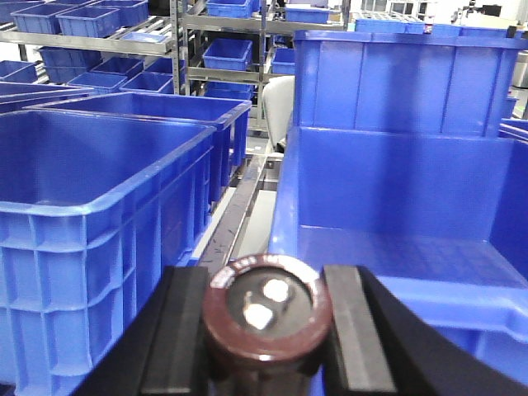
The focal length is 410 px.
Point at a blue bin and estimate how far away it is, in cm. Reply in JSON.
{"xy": [87, 21], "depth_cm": 236.7}
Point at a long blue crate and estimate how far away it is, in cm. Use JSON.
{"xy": [373, 82], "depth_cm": 61.9}
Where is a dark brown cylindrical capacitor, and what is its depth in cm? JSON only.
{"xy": [268, 309], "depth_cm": 8.8}
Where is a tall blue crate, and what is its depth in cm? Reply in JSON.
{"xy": [101, 198], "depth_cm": 29.3}
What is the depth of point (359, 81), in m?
0.62
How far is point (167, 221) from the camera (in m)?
0.45
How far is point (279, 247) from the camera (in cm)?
24.3
